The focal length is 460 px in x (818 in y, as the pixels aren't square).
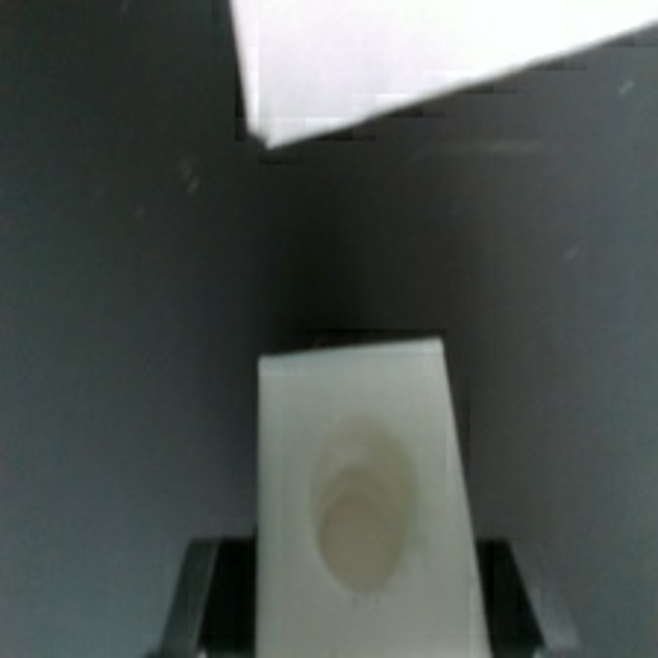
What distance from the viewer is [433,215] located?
0.303 feet

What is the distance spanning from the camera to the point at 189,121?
0.089m

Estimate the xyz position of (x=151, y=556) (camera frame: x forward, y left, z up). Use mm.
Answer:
(102, 40, -29)

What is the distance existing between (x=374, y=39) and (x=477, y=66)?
0.020 metres

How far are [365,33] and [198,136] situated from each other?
0.034m

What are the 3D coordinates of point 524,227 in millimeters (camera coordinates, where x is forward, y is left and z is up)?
(93, -38, 11)

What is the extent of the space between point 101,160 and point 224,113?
2.4 centimetres

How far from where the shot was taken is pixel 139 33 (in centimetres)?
8.6

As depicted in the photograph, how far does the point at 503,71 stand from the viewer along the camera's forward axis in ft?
0.291

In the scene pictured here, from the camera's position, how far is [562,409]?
98 millimetres

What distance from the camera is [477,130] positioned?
0.296 ft

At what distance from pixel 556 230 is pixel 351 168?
0.042m

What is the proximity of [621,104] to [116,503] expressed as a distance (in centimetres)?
11.3

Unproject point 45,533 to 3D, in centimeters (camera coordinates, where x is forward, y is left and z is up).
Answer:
(10.0, 6.2, -2.5)

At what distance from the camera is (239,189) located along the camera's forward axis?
91mm

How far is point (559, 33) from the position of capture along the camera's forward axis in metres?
0.088

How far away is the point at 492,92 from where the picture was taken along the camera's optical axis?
0.089m
